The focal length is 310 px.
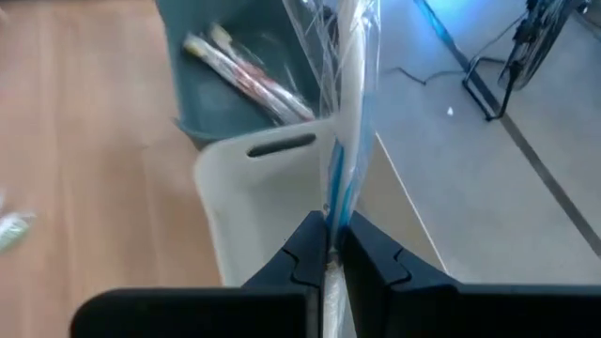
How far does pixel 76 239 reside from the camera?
0.797 feet

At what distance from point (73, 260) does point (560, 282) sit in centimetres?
160.1

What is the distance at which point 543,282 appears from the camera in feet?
3.94

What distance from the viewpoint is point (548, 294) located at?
0.03 metres

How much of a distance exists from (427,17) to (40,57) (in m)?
2.06

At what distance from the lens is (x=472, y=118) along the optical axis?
1537mm

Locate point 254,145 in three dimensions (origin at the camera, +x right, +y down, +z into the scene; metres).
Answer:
(-0.039, -0.018, 0.226)

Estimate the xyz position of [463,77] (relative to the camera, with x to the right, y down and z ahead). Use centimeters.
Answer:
(86.9, -50.6, 166.9)

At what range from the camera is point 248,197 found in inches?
10.78

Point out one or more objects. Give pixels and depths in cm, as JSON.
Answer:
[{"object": "white bin", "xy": [258, 198], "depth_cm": 27.6}, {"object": "blue toothbrush", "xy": [346, 113], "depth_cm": 9.2}]

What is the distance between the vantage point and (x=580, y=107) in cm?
170.3

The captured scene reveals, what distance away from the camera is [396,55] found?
65.93 inches

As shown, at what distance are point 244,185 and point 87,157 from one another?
15.0 cm

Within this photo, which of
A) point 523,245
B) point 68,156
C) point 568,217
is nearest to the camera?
point 68,156

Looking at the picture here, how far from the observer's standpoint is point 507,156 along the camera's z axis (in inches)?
57.50

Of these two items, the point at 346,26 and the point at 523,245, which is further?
the point at 523,245

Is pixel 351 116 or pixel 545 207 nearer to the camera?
pixel 351 116

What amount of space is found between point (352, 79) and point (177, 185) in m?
0.23
